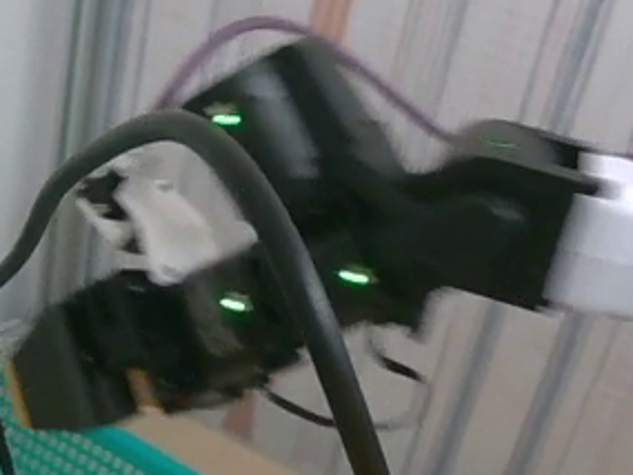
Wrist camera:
Query: Where along the depth axis is point (414, 211), counting from the camera?
Result: Approx. 0.337 m
Query: I want to know how far point (558, 462) is from point (98, 125).
Result: Approx. 0.576 m
Query: What's the z-distance of point (161, 16) from the camera?
Result: Approx. 0.867 m
